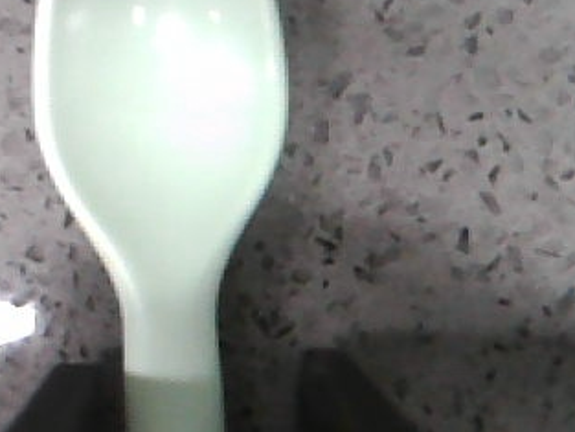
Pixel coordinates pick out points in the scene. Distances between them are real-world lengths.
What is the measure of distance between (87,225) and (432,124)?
0.168 feet

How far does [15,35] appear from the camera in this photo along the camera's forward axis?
0.127 metres

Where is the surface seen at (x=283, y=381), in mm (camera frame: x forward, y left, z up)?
(134, 1, -24)

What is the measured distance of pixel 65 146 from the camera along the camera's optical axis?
0.391 feet

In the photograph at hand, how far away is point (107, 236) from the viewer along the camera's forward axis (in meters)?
0.120

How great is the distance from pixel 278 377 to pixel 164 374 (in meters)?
0.019

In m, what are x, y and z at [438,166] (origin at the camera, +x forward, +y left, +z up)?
(0.134, -0.021, 0.007)

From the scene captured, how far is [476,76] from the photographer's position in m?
0.133

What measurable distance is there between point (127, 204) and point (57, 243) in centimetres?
1.6

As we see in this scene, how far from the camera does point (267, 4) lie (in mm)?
119

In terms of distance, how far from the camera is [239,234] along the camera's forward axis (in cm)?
13.1

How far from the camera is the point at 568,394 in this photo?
5.40 inches

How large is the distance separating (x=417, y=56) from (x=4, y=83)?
0.195 feet

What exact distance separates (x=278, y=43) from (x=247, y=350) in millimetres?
44

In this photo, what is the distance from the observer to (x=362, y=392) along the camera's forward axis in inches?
4.35

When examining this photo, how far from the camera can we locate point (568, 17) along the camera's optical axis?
134 mm

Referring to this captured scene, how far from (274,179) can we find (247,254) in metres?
0.012

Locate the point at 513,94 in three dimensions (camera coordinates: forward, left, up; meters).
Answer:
(0.134, -0.032, 0.017)
